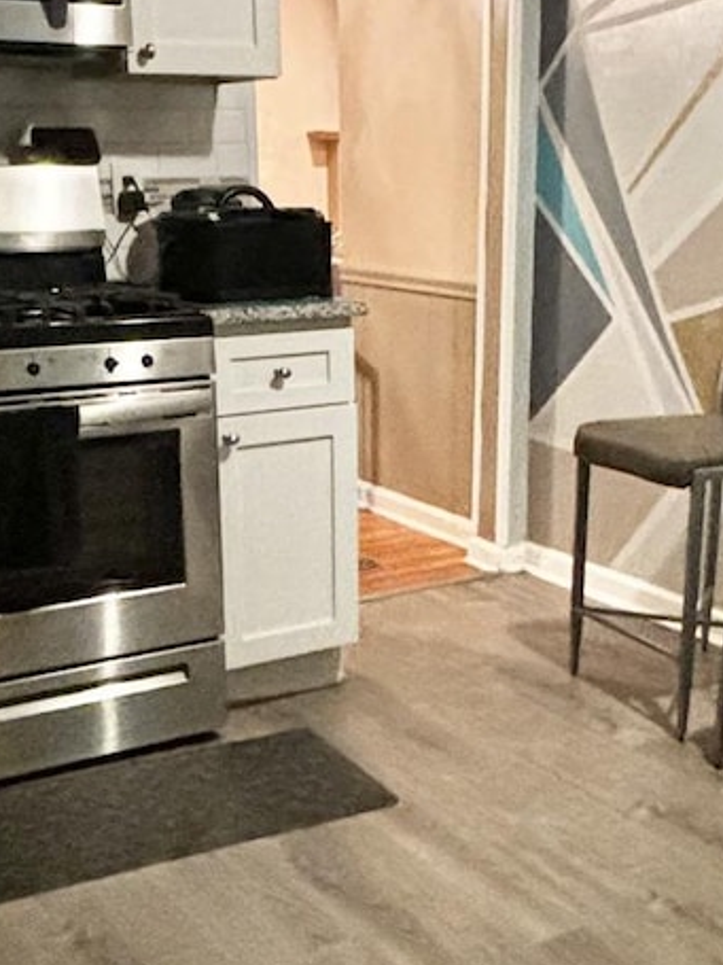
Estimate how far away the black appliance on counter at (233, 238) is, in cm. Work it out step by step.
Opposite edges: (156, 246), (332, 246)
Actual span ≈ 39.0 cm
Apparent span = 332 − 156 = 176 px
Focal length ≈ 1400 px
Depth = focal length × actual span ÷ apparent span = 1400 × 39.0 ÷ 176 = 310.2 cm
